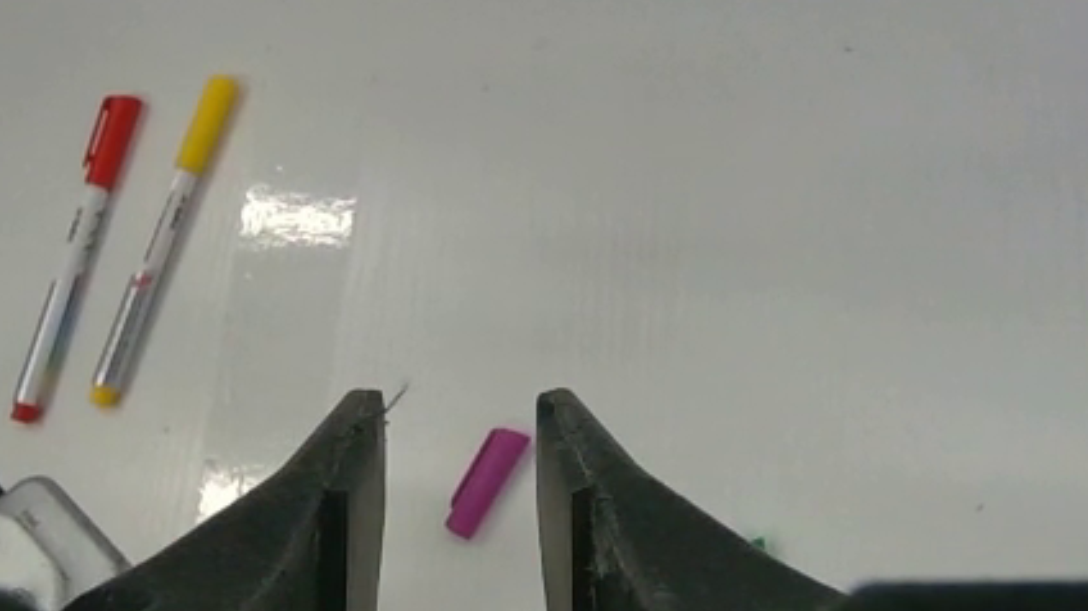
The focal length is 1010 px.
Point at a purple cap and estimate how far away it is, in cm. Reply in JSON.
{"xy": [504, 450], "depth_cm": 35.2}
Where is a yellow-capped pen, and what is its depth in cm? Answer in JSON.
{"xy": [219, 98], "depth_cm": 41.5}
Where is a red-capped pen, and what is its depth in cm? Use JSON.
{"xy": [116, 121], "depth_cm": 42.1}
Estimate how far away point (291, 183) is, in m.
0.404
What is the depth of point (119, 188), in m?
0.423
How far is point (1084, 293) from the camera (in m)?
0.324
